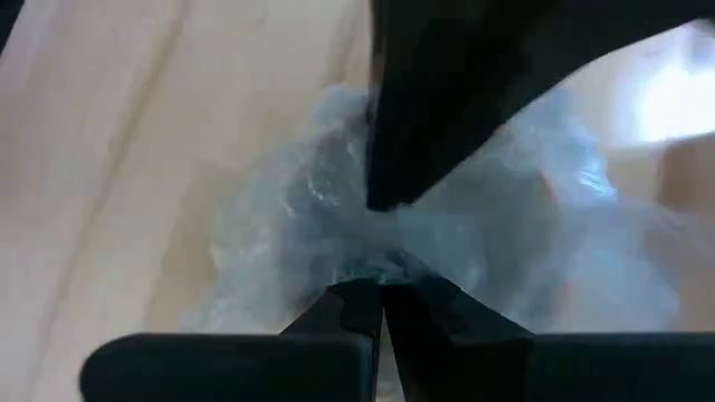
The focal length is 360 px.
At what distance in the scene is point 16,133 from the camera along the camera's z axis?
13.2 cm

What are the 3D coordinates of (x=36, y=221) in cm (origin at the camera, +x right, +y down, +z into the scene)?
(-12.0, 0.7, 13.3)

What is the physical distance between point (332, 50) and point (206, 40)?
0.051m

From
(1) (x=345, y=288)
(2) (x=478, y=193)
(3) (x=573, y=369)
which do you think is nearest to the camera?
(3) (x=573, y=369)

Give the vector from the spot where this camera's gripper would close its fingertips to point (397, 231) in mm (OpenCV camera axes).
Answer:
(1, -10, -2)

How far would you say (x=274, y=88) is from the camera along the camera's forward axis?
5.89 inches

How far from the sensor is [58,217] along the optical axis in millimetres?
135

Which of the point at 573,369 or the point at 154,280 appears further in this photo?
the point at 154,280

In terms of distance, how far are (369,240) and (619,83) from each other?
0.539 feet

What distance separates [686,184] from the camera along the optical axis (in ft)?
0.607

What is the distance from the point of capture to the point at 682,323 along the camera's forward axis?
0.575 feet

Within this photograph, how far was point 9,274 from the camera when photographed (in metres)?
0.132

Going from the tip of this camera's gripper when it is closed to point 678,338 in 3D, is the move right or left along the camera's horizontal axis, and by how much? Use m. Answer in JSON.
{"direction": "right", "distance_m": 0.022}

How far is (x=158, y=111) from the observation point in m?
0.141

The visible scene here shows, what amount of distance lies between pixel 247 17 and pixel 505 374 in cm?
15.6

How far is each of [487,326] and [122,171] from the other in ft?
0.465

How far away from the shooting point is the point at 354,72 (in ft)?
0.507

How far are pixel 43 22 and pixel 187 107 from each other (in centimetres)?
5.8

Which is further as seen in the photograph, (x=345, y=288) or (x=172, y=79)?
(x=172, y=79)

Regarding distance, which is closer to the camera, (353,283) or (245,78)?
(353,283)

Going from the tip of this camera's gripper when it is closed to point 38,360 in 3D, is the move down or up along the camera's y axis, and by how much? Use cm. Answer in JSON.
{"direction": "down", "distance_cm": 4.1}

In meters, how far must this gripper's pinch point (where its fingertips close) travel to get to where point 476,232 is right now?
0.030

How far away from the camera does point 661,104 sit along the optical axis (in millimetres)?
183

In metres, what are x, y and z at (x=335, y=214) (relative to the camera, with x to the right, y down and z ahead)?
(-0.007, 0.004, 0.110)

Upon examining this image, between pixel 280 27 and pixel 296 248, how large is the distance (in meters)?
0.096

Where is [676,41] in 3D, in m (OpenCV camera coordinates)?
(0.163, -0.082, 0.184)

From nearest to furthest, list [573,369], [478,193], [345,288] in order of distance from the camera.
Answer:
[573,369]
[345,288]
[478,193]
